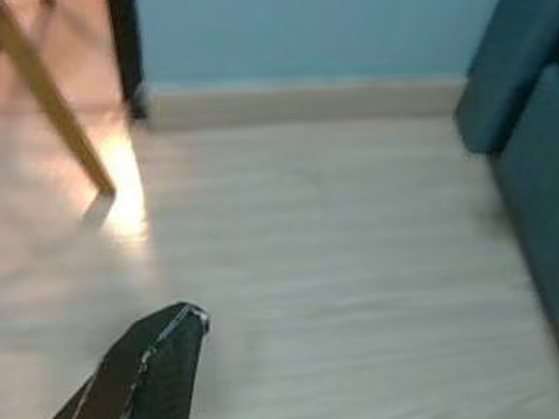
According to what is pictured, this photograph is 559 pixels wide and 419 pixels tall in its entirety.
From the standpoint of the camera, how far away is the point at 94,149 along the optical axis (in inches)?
37.86

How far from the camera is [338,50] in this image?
91.5 cm

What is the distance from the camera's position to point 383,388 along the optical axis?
30.93 inches

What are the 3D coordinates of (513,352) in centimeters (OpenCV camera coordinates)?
(29.6, 18.0, 81.2)

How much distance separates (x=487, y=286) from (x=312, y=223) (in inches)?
9.77

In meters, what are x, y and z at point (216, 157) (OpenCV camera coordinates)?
(-0.086, -0.073, 0.962)

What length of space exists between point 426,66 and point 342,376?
0.462m

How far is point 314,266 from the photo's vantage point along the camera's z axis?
0.865 metres

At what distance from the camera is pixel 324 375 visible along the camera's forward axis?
0.791m

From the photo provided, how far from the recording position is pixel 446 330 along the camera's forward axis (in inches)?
32.45

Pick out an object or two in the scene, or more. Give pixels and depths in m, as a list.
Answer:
- floor (312, 274): 0.858 m

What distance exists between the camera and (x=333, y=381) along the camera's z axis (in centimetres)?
78.8

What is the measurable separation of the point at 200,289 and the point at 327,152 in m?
0.284

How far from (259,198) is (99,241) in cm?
21.4

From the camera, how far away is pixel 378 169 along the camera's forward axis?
96.5cm
